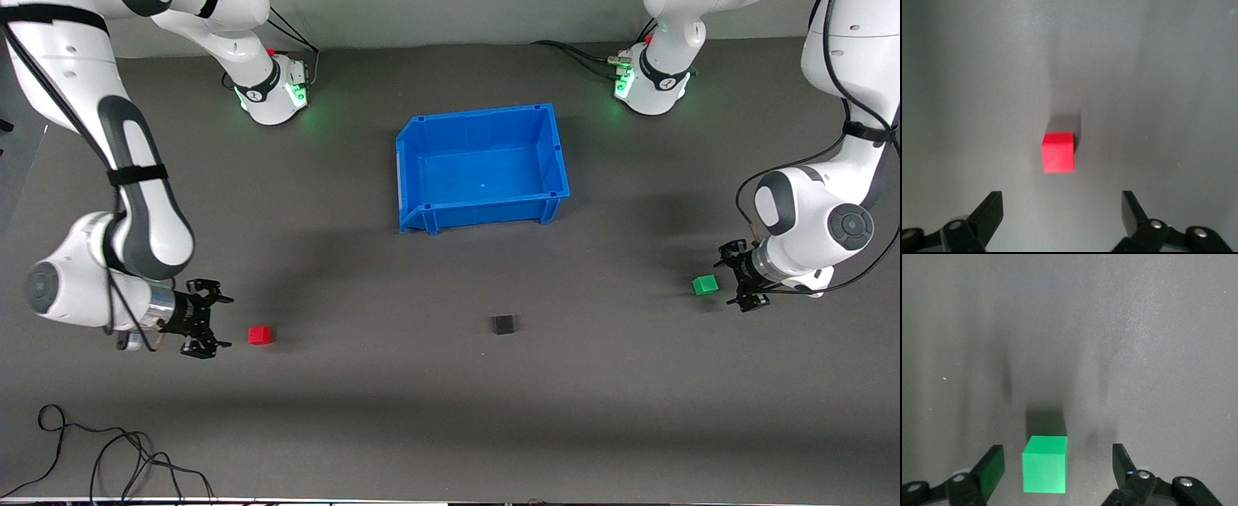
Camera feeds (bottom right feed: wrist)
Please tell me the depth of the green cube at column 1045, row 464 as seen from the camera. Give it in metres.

Depth: 0.163 metres.

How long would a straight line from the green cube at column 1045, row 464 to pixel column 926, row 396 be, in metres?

My estimate is 0.131 metres.

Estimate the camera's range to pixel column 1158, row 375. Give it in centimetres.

Its depth is about 18.2 centimetres.

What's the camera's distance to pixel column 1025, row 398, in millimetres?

That's 189 millimetres.

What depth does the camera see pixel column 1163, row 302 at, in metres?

The camera is 0.172 metres from pixel column 1163, row 302.

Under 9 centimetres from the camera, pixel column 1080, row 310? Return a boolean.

False

